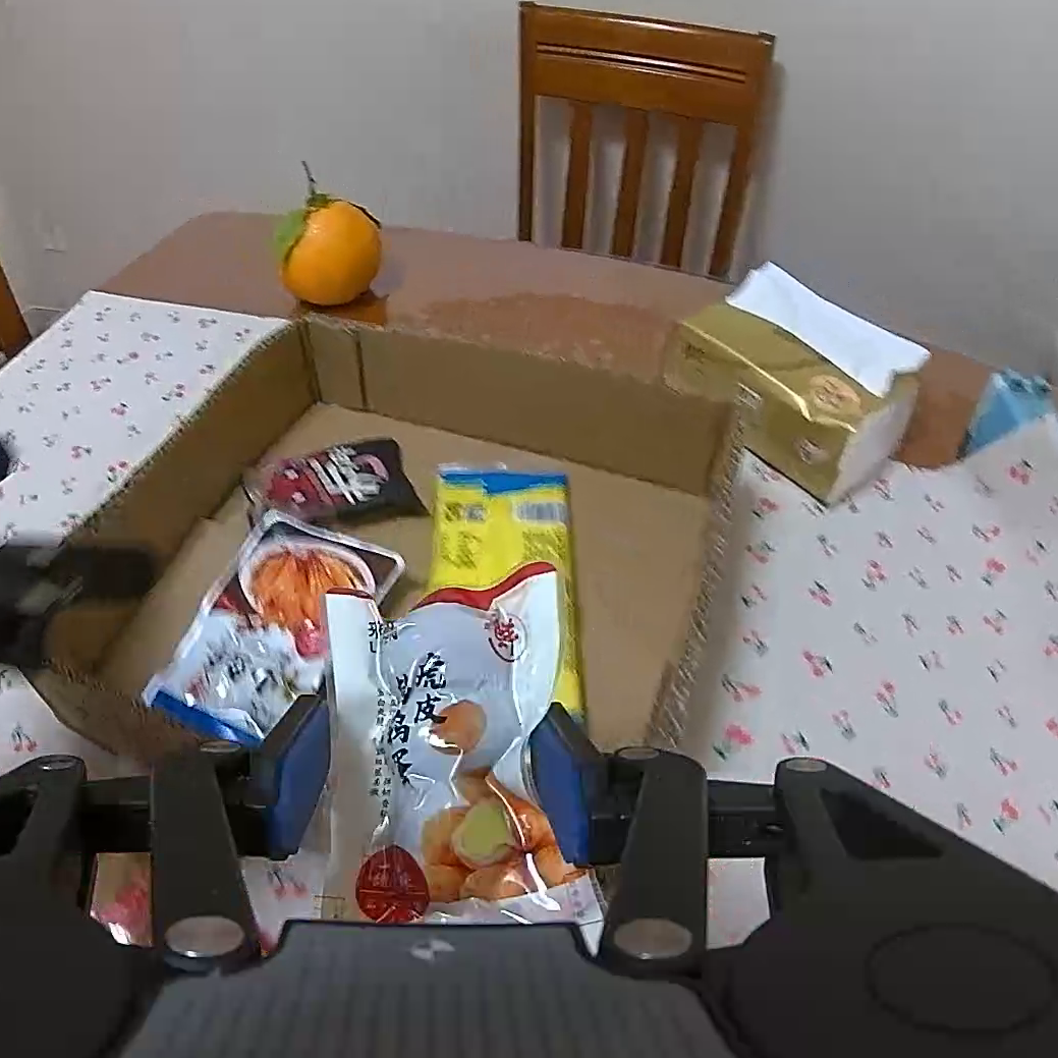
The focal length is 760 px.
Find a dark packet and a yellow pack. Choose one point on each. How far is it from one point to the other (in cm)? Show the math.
Dark packet: pixel (357, 480), depth ≈ 38.5 cm
Yellow pack: pixel (499, 520), depth ≈ 35.8 cm
Gap across the image ≈ 7.3 cm
Depth gap = 38.5 − 35.8 = 2.7 cm
Straight-line distance = √(gap across the image² + depth gap²) = √(7.3² + 2.7²) = 7.8 cm
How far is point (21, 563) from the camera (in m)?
0.171
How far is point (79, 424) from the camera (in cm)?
48.1
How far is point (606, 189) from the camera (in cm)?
111.8
